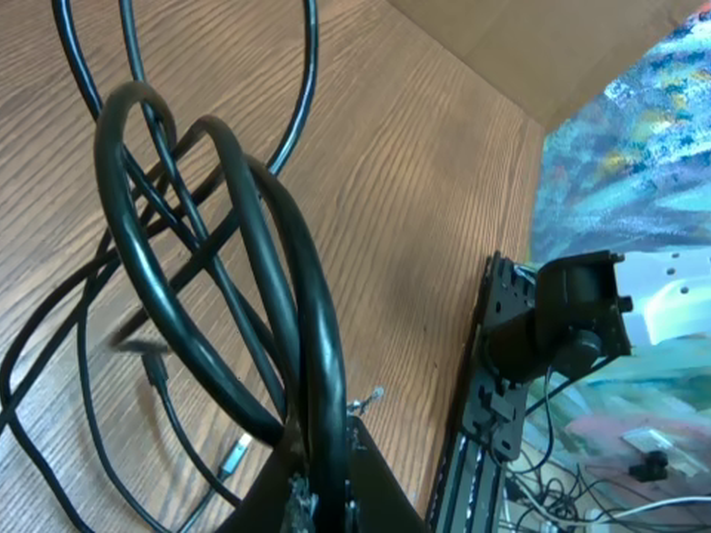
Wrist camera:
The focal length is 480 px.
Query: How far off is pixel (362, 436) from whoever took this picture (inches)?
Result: 3.2 inches
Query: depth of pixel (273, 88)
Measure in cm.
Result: 56.9 centimetres
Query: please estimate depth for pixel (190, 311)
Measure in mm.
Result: 387 millimetres
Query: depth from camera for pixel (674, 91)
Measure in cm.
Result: 79.2 centimetres
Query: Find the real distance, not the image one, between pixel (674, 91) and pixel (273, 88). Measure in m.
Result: 0.655 metres
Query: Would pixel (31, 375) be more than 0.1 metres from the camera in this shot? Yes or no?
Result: Yes
